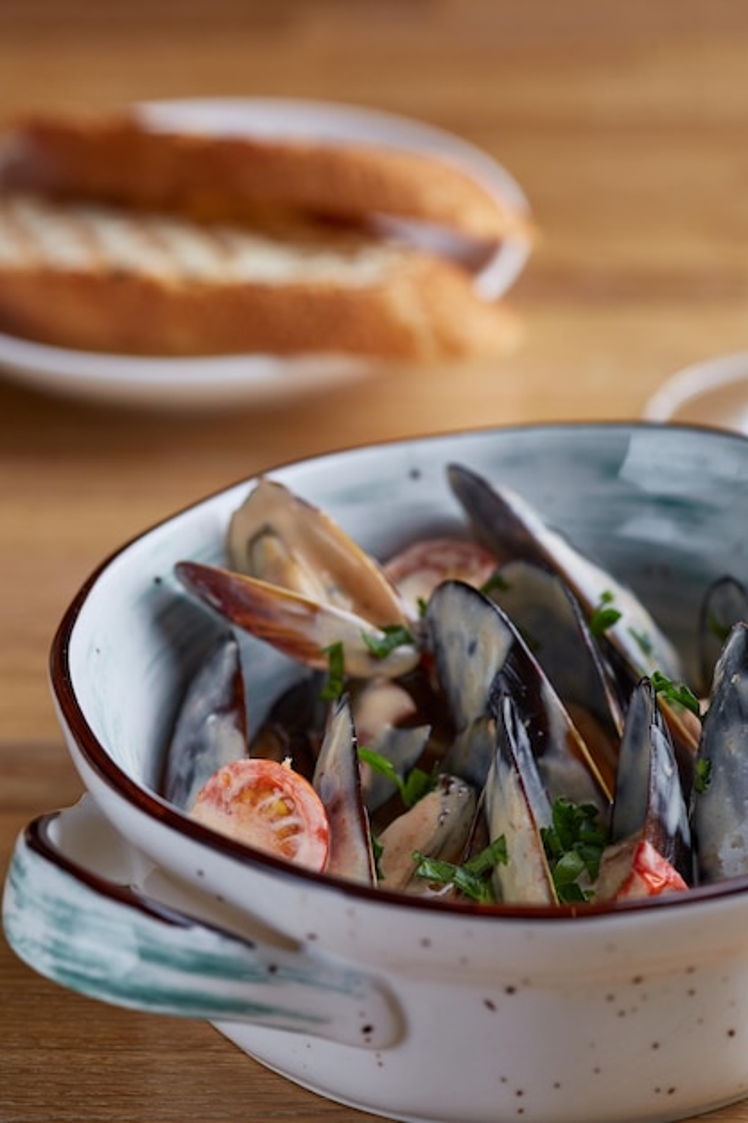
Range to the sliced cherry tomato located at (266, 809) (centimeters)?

48.1 centimeters

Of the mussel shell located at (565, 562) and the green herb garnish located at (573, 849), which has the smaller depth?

the green herb garnish

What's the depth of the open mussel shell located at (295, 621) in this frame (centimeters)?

54.2 centimeters

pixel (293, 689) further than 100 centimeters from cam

no

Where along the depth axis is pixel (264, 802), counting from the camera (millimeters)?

482 millimeters

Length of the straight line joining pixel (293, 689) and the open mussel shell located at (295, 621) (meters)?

0.035 meters

